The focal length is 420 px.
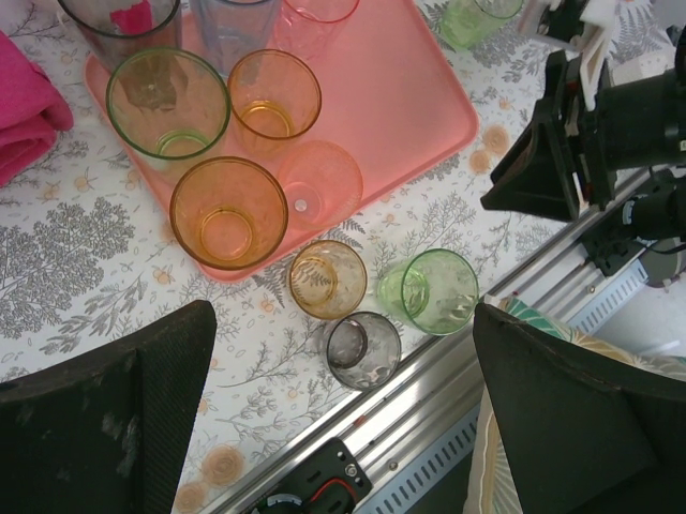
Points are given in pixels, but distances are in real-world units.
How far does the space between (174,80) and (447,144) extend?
0.325 meters

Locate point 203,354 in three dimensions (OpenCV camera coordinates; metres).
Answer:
(-0.044, 0.032, 0.137)

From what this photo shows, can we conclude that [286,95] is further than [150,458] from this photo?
Yes

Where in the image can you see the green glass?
[429,291]

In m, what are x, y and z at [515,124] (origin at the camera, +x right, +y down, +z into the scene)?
(0.234, -0.177, 0.554)

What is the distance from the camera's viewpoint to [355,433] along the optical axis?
458 millimetres

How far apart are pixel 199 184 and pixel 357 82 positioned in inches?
10.23

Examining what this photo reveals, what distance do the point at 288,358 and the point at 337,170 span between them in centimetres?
20.3

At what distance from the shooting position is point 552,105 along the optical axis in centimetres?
26.2

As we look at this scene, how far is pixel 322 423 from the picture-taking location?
0.449 m

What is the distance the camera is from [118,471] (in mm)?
86

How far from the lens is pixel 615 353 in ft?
1.332

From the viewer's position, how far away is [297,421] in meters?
0.441

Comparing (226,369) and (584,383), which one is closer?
(584,383)

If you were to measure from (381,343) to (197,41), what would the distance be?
1.216 ft

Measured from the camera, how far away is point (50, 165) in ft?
1.303

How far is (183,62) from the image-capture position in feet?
1.011

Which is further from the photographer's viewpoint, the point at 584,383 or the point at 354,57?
the point at 354,57
